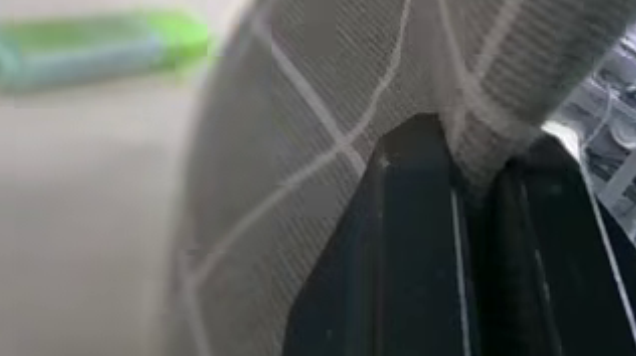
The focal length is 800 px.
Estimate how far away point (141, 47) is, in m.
0.31
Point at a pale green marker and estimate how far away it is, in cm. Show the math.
Pixel: (83, 43)
Endpoints: (83, 16), (88, 82)
Size in pixels = √((88 − 83)² + (82 − 16)²) = 66 px
Physical size ≈ 2.4 cm
Depth = focal length × physical size / size in pixels = 800 × 2.4 / 66 = 29.1 cm
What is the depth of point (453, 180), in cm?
7.2
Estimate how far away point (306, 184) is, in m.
0.12
